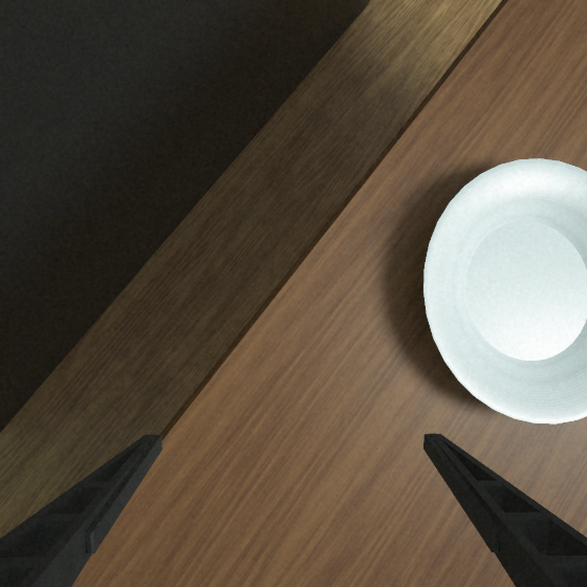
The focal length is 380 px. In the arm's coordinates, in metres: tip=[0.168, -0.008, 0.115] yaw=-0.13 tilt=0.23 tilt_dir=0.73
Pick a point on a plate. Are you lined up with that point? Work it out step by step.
Plate: at (515, 289)
Spot straight below the gripper: (269, 390)
Offset right in the image ≈ 0.140 m
Offset up in the image ≈ 0.053 m
Image right, in the arm's axes = (cos(yaw), sin(yaw)) = (cos(-0.13), sin(-0.13)) = (0.992, -0.130)
Image up, in the arm's axes = (-sin(yaw), cos(yaw)) = (0.130, 0.992)
Move = offset right * image right + offset up * image up = 0.140 * (0.992, -0.130) + 0.053 * (0.130, 0.992) = (0.146, 0.034) m
Target = tip + move = (0.168, -0.008) + (0.146, 0.034) = (0.314, 0.026) m
Length of the move = sqrt(0.146^2 + 0.034^2) = 0.150 m
Lined up (within 0.02 m)? 0.150 >= 0.02, so no
